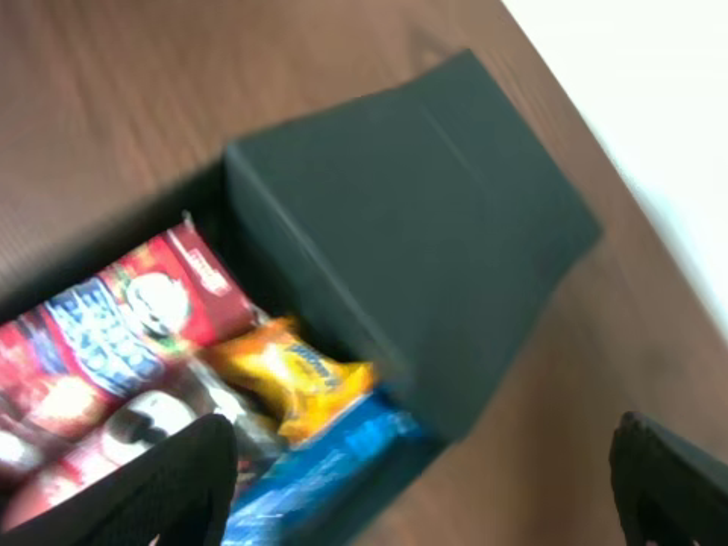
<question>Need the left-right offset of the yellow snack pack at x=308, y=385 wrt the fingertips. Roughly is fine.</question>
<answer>left: 2 in</answer>
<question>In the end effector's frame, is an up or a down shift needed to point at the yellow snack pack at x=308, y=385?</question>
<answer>down</answer>
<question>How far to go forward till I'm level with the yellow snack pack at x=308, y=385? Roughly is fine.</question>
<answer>5 in</answer>
